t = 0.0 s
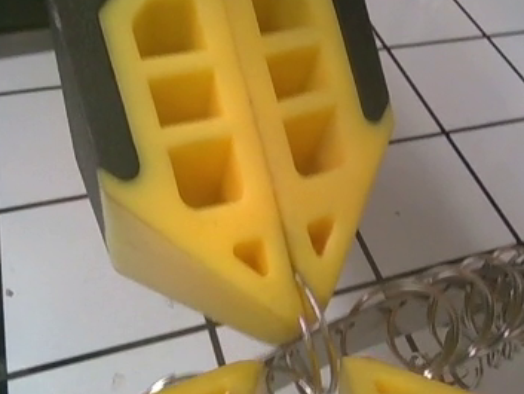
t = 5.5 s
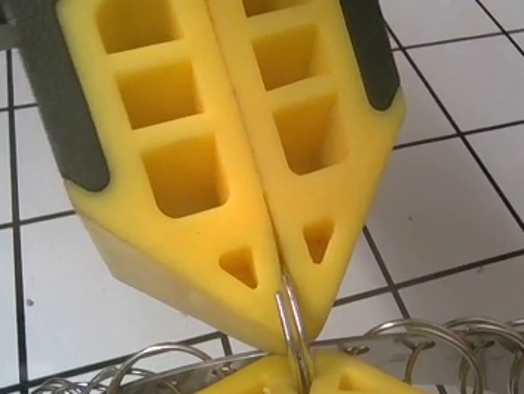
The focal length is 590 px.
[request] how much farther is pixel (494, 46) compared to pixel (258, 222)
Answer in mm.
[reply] 395 millimetres
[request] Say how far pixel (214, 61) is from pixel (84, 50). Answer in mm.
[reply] 18 millimetres
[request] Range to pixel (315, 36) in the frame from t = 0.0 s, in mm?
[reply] 97 millimetres
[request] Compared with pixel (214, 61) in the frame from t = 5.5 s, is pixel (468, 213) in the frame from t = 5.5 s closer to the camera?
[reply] Nope
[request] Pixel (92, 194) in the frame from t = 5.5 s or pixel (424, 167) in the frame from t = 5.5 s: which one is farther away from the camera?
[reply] Pixel (424, 167) in the frame from t = 5.5 s
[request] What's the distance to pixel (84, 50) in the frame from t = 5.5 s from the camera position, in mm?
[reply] 80 millimetres
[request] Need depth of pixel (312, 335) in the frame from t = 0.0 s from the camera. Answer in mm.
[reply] 93 millimetres
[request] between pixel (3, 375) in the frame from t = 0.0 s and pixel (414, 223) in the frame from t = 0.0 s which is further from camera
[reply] Pixel (414, 223) in the frame from t = 0.0 s
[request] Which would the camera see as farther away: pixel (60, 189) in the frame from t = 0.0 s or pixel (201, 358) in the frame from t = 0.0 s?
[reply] Pixel (60, 189) in the frame from t = 0.0 s
